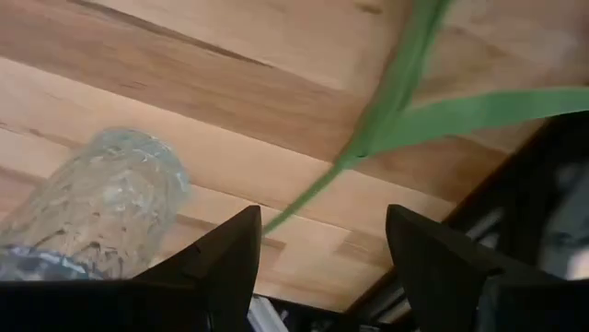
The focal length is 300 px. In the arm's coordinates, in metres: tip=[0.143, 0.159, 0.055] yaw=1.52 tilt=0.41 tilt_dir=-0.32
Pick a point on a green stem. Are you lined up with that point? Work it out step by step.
Green stem: at (386, 110)
Spot straight below the gripper: (335, 113)
Gap right in the image ~ 0.026 m
Gap up in the image ~ 0.005 m
Image right, in the arm's axes = (cos(yaw), sin(yaw)) = (cos(1.52), sin(1.52)) = (0.051, 0.999)
Image up, in the arm's axes = (-sin(yaw), cos(yaw)) = (-0.999, 0.051)
Move = gap right * image right + gap up * image up = 0.026 * (0.051, 0.999) + 0.005 * (-0.999, 0.051) = (-0.004, 0.026) m
Goal = tip + move = (0.143, 0.159) + (-0.004, 0.026) = (0.139, 0.185) m
Distance to move = sqrt((-0.004)**2 + 0.026**2) = 0.026 m
Lined up (within 0.02 m)? 0.026 >= 0.02, so no
